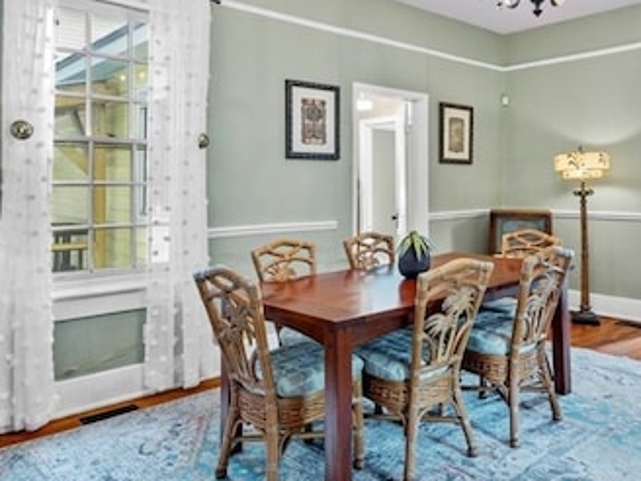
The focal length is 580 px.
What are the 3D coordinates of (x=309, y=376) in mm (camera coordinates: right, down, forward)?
(-29, 537, 2423)

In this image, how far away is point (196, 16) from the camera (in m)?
3.64

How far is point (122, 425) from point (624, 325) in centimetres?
403

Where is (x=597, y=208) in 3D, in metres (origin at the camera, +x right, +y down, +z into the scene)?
(2.63, -0.30, 5.19)

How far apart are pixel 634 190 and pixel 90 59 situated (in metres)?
4.47

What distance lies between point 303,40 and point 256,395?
9.29 ft

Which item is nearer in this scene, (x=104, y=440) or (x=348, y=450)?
(x=348, y=450)

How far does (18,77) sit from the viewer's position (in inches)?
122

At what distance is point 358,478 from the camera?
8.50 ft

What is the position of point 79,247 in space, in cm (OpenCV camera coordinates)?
(-137, 2, 356)

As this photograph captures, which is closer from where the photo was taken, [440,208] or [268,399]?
[268,399]

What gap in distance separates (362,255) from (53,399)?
6.32 ft

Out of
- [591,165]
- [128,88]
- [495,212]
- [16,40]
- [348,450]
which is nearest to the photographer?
[348,450]

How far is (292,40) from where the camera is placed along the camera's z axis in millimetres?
4232

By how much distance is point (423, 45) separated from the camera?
16.9ft

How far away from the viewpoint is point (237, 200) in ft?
13.3

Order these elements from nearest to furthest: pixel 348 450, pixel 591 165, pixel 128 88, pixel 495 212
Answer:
pixel 348 450, pixel 128 88, pixel 591 165, pixel 495 212

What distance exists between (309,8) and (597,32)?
9.19 ft

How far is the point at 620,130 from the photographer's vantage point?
4947mm

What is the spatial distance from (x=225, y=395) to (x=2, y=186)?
1.58m

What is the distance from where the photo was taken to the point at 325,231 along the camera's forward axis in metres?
4.57

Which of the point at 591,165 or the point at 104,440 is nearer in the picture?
the point at 104,440

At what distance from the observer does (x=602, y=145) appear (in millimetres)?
5090
